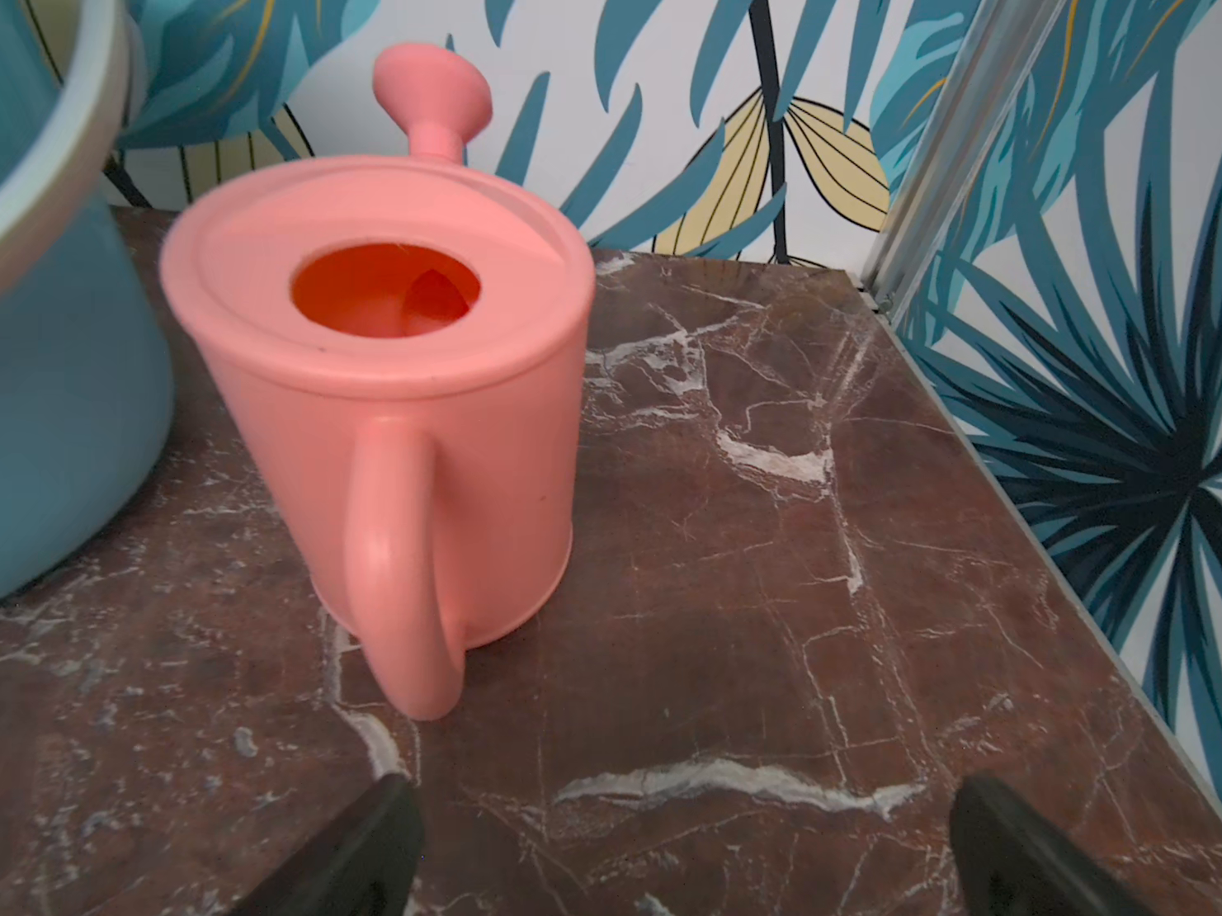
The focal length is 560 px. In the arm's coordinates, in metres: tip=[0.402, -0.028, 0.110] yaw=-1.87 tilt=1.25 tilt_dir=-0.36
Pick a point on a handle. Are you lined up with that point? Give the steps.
Handle: pixel (398, 580)
Going straight down, the gripper lands at: (623, 913)
Offset right in the picture: about -0.058 m
Offset up in the picture: about 0.033 m
Picture right, in the arm's axes = (cos(yaw), sin(yaw)) = (cos(-1.87), sin(-1.87)) = (-0.295, -0.956)
Picture up, in the arm's axes = (-sin(yaw), cos(yaw)) = (0.956, -0.295)
Move = offset right * picture right + offset up * picture up = -0.058 * (-0.295, -0.956) + 0.033 * (0.956, -0.295) = (0.049, 0.046) m
Target = tip + move = (0.402, -0.028) + (0.049, 0.046) = (0.451, 0.018) m
Distance to move = sqrt(0.049^2 + 0.046^2) = 0.067 m
Lined up (within 0.02 m)? 0.067 >= 0.02, so no
